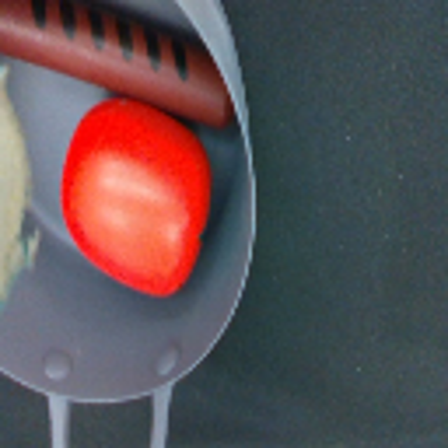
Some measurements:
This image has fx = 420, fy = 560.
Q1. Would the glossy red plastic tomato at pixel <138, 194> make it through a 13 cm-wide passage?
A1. Yes.

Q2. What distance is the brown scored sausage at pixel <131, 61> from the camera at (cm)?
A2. 16.9

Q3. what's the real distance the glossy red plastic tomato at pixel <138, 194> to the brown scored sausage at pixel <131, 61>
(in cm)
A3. 4.1

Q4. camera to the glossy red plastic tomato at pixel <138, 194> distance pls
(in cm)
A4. 16.1

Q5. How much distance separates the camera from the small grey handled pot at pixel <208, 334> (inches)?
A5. 6.6

